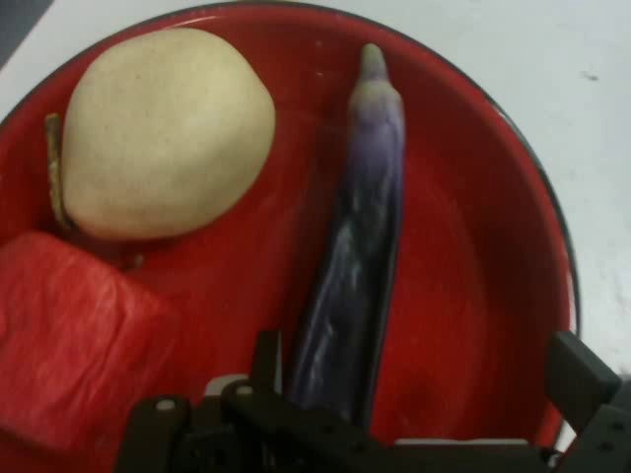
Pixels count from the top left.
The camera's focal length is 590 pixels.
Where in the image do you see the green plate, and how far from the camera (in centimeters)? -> Not visible
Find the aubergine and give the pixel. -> (x=355, y=256)
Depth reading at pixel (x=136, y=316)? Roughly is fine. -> Around 20 centimeters
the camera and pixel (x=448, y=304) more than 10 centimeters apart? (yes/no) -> Yes
